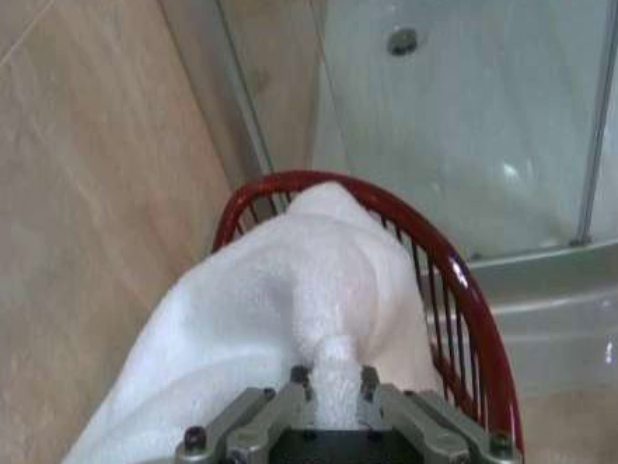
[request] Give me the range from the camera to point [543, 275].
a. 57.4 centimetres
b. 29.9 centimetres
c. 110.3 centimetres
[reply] a
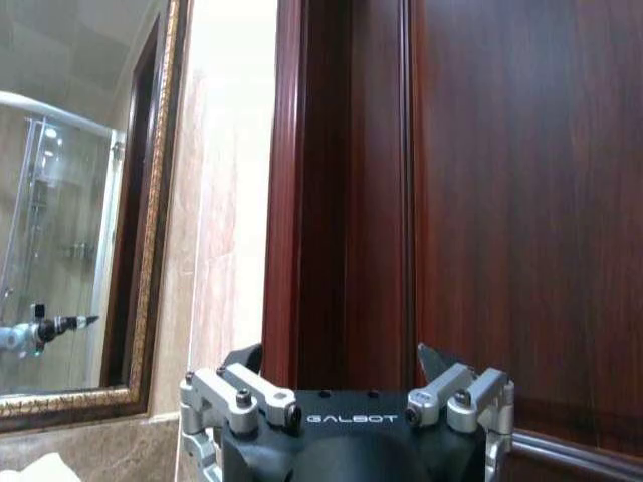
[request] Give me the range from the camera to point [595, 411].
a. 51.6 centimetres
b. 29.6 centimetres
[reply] b
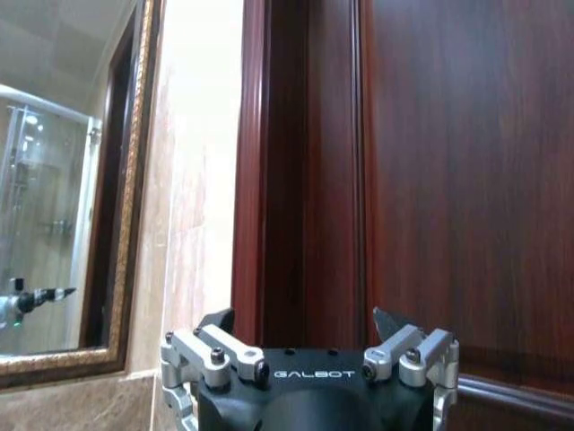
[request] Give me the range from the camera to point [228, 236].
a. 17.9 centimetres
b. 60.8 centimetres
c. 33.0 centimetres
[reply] b
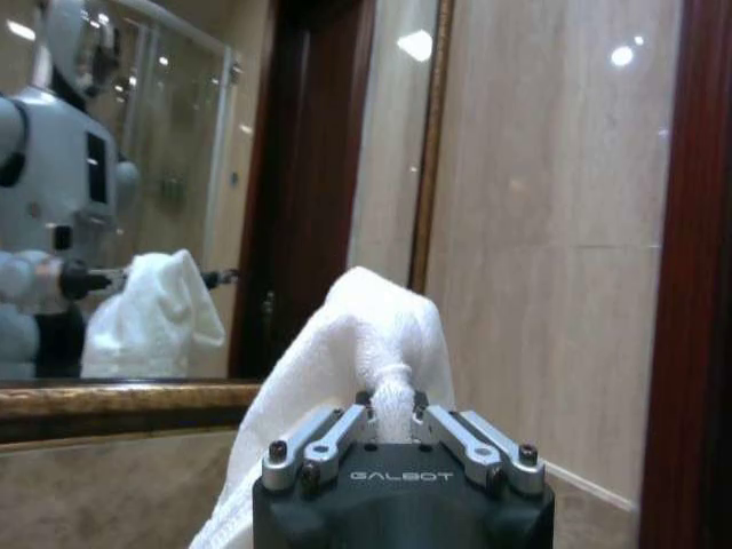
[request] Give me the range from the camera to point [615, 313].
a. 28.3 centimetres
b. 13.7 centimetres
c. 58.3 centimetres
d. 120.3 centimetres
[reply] c
